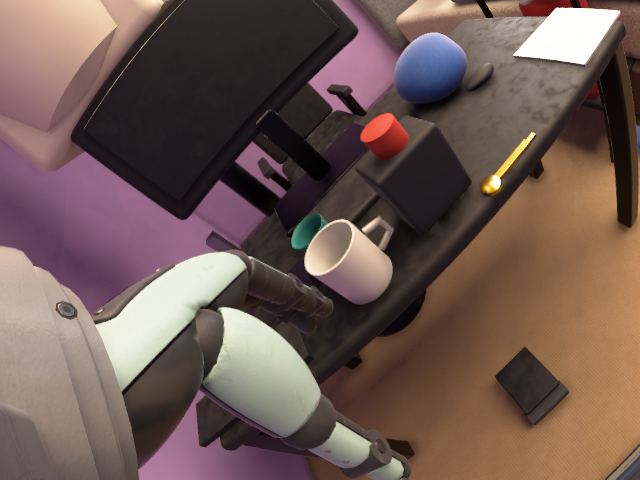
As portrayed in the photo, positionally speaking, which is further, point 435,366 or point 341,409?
point 341,409

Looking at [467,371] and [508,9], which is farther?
[508,9]

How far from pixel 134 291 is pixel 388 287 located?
1.573 ft

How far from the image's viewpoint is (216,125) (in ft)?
2.283

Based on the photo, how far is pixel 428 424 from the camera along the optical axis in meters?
1.008

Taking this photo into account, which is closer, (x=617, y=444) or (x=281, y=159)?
(x=617, y=444)

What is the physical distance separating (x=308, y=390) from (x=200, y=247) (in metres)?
2.287

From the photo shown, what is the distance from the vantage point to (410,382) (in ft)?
3.821

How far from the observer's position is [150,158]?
67.9 cm

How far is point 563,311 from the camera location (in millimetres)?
879

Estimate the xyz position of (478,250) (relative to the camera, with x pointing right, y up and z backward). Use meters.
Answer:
(0.675, -0.045, -1.276)

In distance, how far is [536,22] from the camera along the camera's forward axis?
586mm

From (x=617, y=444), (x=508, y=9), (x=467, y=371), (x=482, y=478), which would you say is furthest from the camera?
(x=508, y=9)

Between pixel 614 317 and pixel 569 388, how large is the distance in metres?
0.274

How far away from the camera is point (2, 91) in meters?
0.430

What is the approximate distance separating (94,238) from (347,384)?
1391 millimetres

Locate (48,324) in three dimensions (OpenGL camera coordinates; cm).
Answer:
(-3.6, -1.1, -3.2)

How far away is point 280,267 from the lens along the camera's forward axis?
2.584 ft

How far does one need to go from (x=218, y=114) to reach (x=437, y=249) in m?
0.552

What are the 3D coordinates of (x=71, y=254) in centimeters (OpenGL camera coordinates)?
(-107.2, -6.3, -112.1)

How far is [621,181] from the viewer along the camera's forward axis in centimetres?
69.9

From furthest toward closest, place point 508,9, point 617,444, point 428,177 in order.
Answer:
point 508,9
point 617,444
point 428,177

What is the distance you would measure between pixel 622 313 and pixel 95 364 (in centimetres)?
123.0
